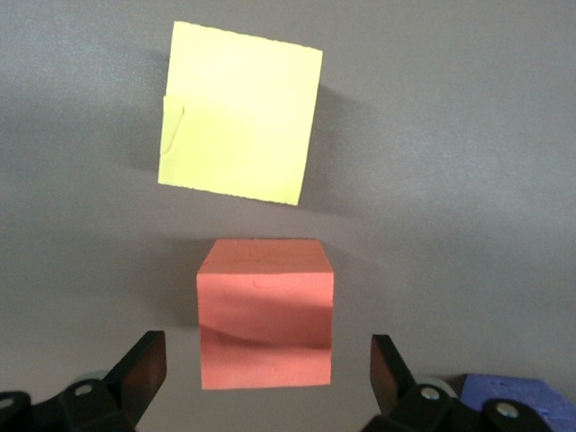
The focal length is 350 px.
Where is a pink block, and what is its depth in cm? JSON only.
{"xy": [265, 290], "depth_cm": 15.7}
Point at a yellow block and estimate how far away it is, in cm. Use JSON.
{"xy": [240, 98], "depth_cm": 13.8}
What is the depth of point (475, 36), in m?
0.195
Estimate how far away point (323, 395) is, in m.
0.239
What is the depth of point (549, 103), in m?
0.206
